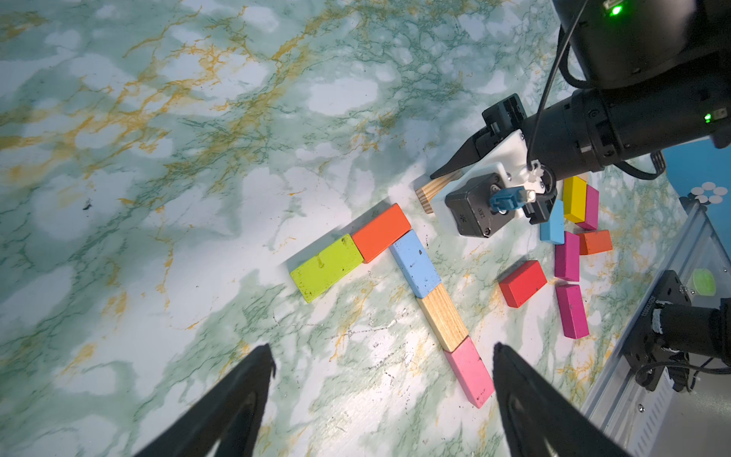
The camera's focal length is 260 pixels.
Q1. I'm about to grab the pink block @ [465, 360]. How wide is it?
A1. roughly 3.1 cm

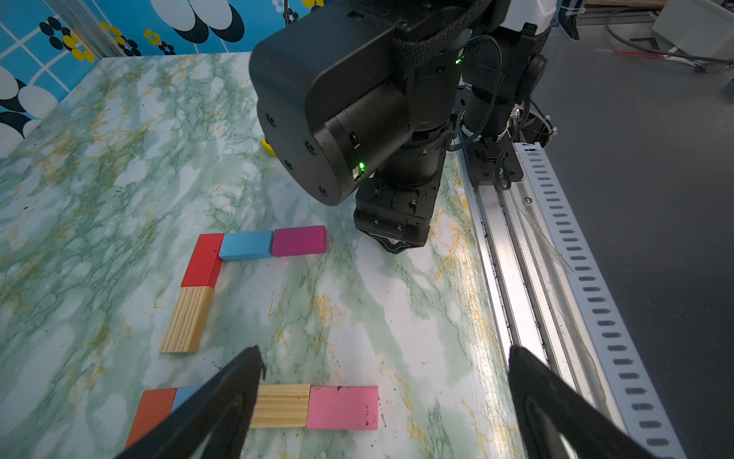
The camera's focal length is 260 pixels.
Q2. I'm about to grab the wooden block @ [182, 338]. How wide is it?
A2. roughly 3.3 cm

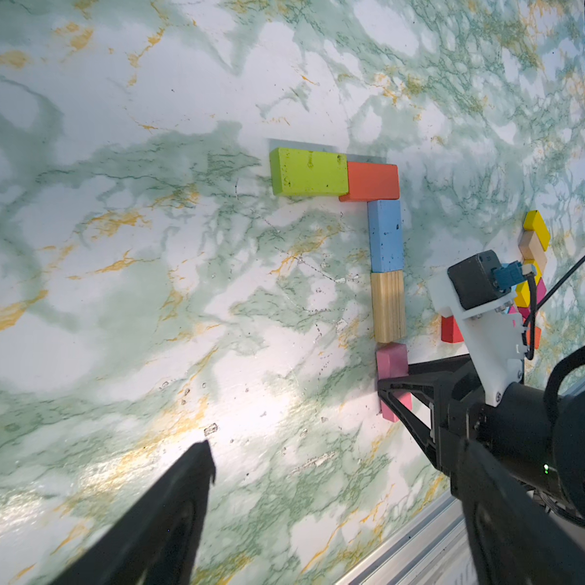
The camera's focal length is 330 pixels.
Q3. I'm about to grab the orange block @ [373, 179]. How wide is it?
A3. roughly 3.0 cm

